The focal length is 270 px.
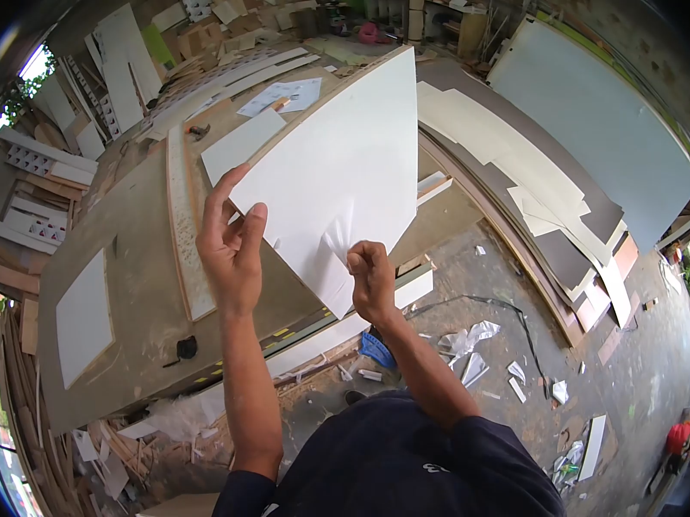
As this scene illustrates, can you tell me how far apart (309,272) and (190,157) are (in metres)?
0.958

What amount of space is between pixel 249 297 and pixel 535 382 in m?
1.595

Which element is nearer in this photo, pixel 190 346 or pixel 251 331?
pixel 251 331

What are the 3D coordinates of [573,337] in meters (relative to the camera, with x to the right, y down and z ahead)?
(1.414, 0.463, 1.134)

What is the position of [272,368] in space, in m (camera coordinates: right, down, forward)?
(-0.386, 0.574, 1.287)

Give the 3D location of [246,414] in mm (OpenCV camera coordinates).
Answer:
(-128, 200, 286)

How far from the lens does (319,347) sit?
1.315m

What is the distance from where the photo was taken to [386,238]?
2.032ft

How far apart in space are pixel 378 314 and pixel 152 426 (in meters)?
1.699

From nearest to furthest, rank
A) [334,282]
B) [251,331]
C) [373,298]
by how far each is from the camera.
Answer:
[251,331] → [373,298] → [334,282]

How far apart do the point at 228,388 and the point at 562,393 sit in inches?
68.50

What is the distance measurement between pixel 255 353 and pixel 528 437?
1.570 m

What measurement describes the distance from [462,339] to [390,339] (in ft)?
3.472

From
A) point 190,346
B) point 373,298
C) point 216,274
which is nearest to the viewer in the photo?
point 216,274

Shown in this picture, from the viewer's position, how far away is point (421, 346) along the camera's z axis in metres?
0.382

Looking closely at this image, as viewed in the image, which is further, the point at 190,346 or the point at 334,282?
the point at 190,346

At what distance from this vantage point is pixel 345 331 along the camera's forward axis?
1.329m

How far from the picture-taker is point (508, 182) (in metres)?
1.544

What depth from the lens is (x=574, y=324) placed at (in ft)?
3.795

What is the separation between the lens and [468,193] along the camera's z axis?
1.582 meters

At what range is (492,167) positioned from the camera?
160.9 centimetres

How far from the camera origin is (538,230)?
1397 millimetres
